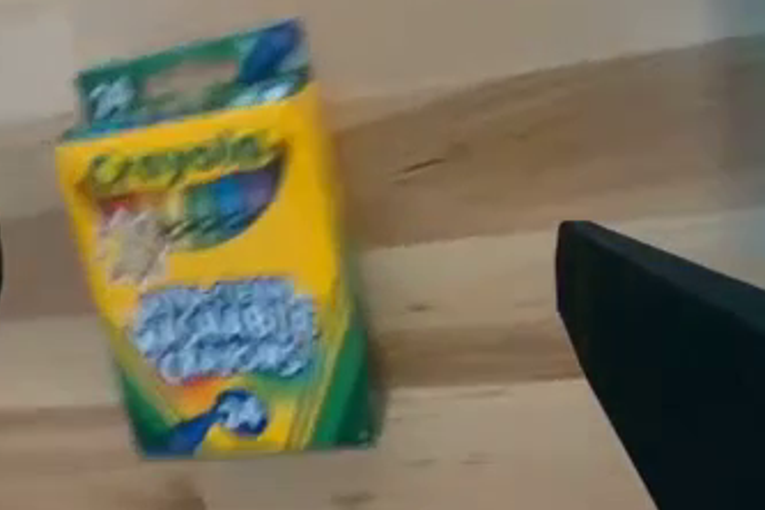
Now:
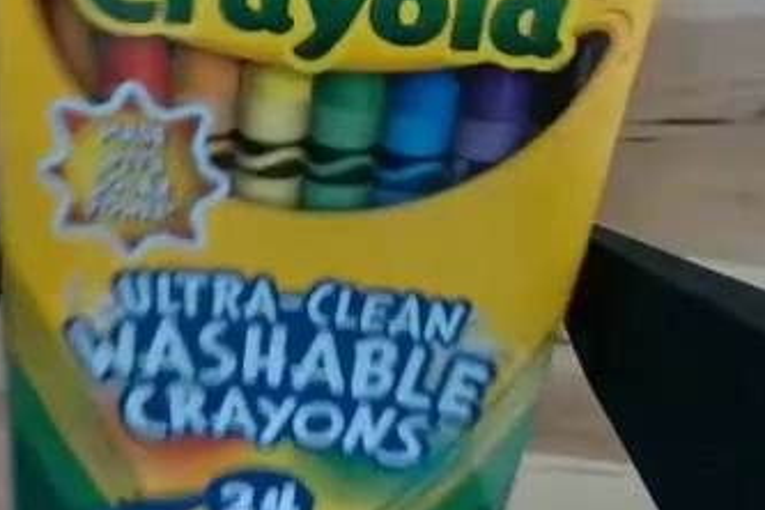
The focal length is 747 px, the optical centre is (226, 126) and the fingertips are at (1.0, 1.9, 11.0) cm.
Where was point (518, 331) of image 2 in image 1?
[317, 285]
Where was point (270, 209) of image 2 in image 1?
[186, 251]
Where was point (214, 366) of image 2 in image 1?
[190, 336]
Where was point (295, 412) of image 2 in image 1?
[232, 353]
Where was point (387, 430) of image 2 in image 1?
[277, 354]
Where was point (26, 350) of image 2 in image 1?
[114, 348]
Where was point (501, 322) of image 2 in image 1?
[306, 282]
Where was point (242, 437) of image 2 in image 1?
[216, 373]
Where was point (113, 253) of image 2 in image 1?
[133, 289]
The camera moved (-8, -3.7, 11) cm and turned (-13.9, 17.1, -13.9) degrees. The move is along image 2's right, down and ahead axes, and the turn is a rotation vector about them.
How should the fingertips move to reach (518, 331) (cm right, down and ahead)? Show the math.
In image 1: (317, 285)
Lens distortion: small
Corrected for the turn = (317, 285) rotated by (13.9, -17.1, 13.9) degrees = (75, 93)
Shift in x = 75 - 518 = -443 px
Pixels from centre = 75 - 226 = -151 px
Depth = (focal length × move right - pixels from centre × move ahead) / shift = (747 × (-8) - (-151) × 11) / (-443) = (-5976 - (-1661)) / (-443) = -4315 / (-443) = 9.7 cm
Right of the camera = (x - centre x) × depth / focal length = (518 - 226) × 9.7 / 747 = 3.8 cm
Down from the camera = (y - centre y) × depth / focal length = (331 - 126) × 9.7 / 747 = 2.7 cm
From the fingertips = (right, down, depth) - fingertips = (3.8, 2.7, 9.7) - (1.0, 1.9, 11.0) = (2.8, 0.8, -1.3) cm
If I closed now, would that point be between the fingertips? maybe
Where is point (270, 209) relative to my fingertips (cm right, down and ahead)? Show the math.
In image 1: (186, 251)
Lens distortion: small
Corrected for the turn = (186, 251) rotated by (13.9, -17.1, 13.9) degrees = (-54, 29)
Shift in x = -54 - 270 = -324 px
Pixels from centre = -54 - 226 = -280 px
Depth = (focal length × move right - pixels from centre × move ahead) / shift = (747 × (-8) - (-280) × 11) / (-324) = (-5976 - (-3080)) / (-324) = -2896 / (-324) = 8.9 cm
Right of the camera = (x - centre x) × depth / focal length = (270 - 226) × 8.9 / 747 = 0.5 cm
Down from the camera = (y - centre y) × depth / focal length = (209 - 126) × 8.9 / 747 = 1.0 cm
From the fingertips = (right, down, depth) - fingertips = (0.5, 1.0, 8.9) - (1.0, 1.9, 11.0) = (-0.5, -0.9, -2.1) cm
If I closed now, would that point be between the fingertips? maybe
